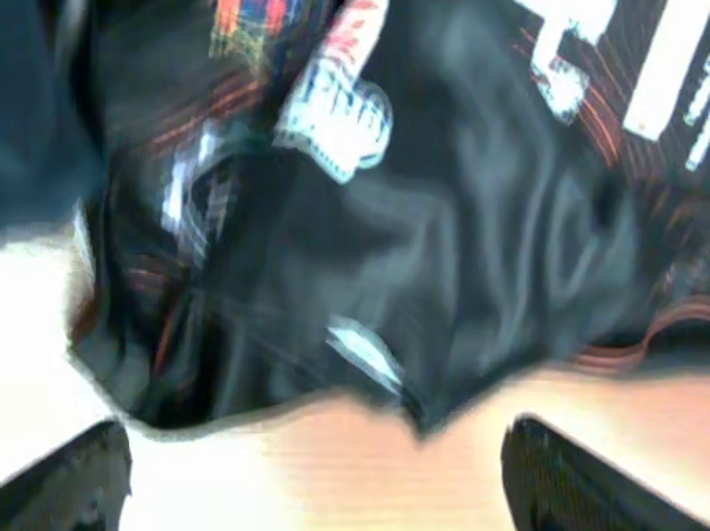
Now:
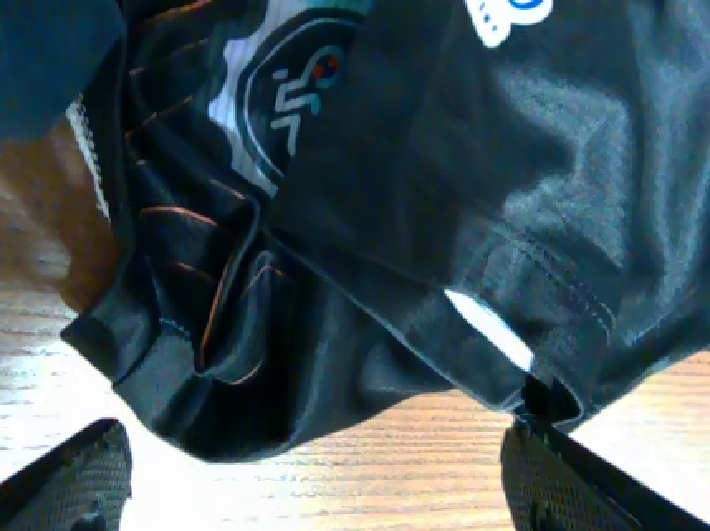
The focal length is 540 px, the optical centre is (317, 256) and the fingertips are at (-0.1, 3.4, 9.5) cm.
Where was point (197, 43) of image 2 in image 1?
[155, 165]
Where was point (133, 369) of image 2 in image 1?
[113, 372]
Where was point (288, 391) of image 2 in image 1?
[212, 392]
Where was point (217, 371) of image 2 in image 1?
[166, 379]
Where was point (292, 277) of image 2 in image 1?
[216, 319]
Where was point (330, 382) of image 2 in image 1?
[240, 388]
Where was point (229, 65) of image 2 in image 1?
[176, 178]
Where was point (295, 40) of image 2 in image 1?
[222, 161]
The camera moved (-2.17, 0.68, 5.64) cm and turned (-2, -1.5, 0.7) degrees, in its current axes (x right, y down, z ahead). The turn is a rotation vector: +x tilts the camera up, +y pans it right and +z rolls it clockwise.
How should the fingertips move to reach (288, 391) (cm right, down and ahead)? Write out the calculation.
In image 1: (212, 392)
Lens distortion: small
Without the rotation = (212, 392) rotated by (2, 1.5, -0.7) degrees = (229, 373)
Parallax in x = 229 − 288 = -59 px
Pixels from centre = 229 − 317 = -88 px
Depth = (focal length × move right − pixels from centre × move ahead) / parallax = (540 × (-2.17) − (-88) × 5.64) / (-59) = (-1171.8 − (-496.32)) / (-59) = -675.48 / (-59) = 11.4 cm
Right of the camera = (x − centre x) × depth / focal length = (288 − 317) × 11.4 / 540 = -0.6 cm
Down from the camera = (y − centre y) × depth / focal length = (391 − 256) × 11.4 / 540 = 2.9 cm
Offset = (right, down, depth) − fingertips = (-0.6, 2.9, 11.4) − (-0.1, 3.4, 9.5) = (-0.5, -0.5, 1.9) cm
Would the fingertips close on that exact spot? no
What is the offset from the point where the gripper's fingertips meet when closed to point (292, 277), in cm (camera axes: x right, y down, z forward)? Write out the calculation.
In image 1: (216, 319)
Lens distortion: small
Without the rotation = (216, 319) rotated by (2, 1.5, -0.7) degrees = (232, 301)
Parallax in x = 232 − 292 = -60 px
Pixels from centre = 232 − 317 = -85 px
Depth = (focal length × move right − pixels from centre × move ahead) / parallax = (540 × (-2.17) − (-85) × 5.64) / (-60) = (-1171.8 − (-479.4)) / (-60) = -692.4 / (-60) = 11.5 cm
Right of the camera = (x − centre x) × depth / focal length = (292 − 317) × 11.5 / 540 = -0.5 cm
Down from the camera = (y − centre y) × depth / focal length = (277 − 256) × 11.5 / 540 = 0.4 cm
Offset = (right, down, depth) − fingertips = (-0.5, 0.4, 11.5) − (-0.1, 3.4, 9.5) = (-0.4, -3.0, 2.0) cm
Would the fingertips close on that exact spot? no
